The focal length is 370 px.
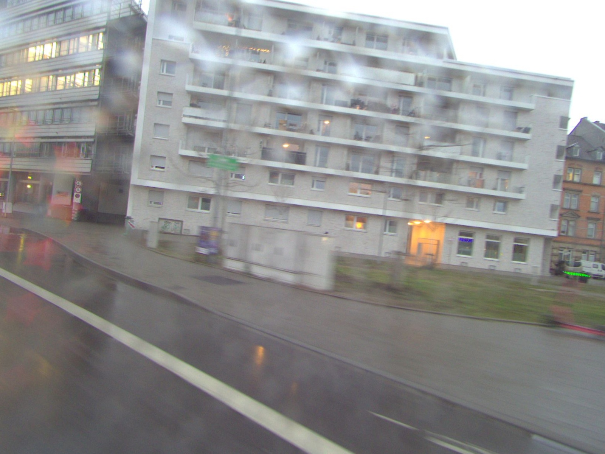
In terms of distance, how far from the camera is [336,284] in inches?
430

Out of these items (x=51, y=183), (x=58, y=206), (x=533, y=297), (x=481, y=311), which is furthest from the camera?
(x=51, y=183)

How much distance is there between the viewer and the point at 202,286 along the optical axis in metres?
8.48

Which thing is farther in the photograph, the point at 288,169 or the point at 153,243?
the point at 288,169

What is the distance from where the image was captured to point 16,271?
27.8ft

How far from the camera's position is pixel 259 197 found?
34.2 metres

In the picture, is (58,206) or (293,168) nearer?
(293,168)

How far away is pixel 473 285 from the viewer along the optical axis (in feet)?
51.6

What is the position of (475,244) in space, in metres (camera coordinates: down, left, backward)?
(1.65, -16.72, -35.24)

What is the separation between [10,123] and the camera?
46084 millimetres

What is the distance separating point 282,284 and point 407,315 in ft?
11.4

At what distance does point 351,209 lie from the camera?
113ft

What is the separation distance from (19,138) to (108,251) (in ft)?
144

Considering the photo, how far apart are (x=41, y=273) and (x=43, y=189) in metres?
37.8

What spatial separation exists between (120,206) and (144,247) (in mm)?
31196

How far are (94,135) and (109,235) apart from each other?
56.7 ft

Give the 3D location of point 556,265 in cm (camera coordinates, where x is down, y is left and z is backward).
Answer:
(448, -3083, -4385)

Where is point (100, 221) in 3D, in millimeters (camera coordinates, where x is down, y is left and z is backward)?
(-548, 22521, -42723)

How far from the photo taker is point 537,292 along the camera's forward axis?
51.3 feet

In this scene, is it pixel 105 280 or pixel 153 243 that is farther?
pixel 153 243

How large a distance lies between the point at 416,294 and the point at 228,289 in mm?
4976

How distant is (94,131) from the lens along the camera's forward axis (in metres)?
35.4

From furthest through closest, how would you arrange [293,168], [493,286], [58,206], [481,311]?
[58,206] → [293,168] → [493,286] → [481,311]
